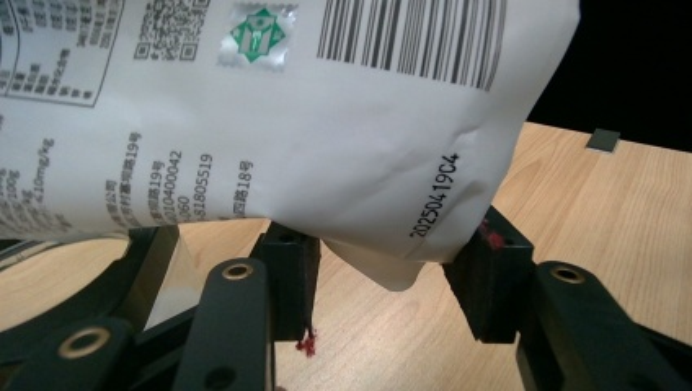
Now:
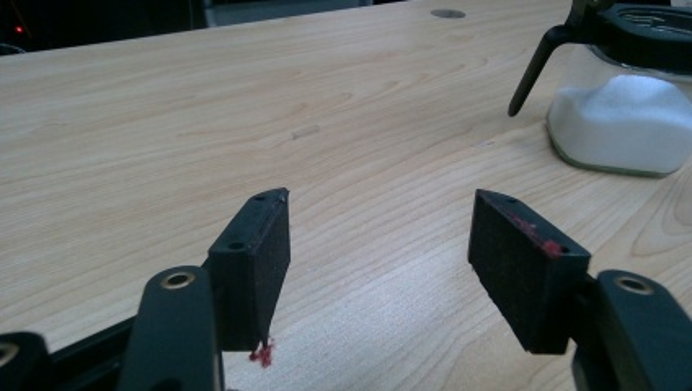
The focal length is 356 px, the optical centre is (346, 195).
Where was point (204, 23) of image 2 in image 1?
out of view
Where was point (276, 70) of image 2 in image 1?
out of view
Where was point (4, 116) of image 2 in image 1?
out of view
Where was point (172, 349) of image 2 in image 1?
on the gripper
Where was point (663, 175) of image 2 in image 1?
out of view
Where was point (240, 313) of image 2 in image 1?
on the gripper
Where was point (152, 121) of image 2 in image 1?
out of view
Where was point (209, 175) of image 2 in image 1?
out of view
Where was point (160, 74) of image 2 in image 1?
out of view
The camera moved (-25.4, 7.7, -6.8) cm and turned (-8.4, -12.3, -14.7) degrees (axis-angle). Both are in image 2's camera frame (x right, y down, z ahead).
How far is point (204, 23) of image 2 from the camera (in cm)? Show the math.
In image 1: out of view, so can't triangulate
Depth by eye ≈ 145.3 cm
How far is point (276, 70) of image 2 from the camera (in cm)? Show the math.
In image 1: out of view, so can't triangulate
Depth by eye ≈ 33.7 cm
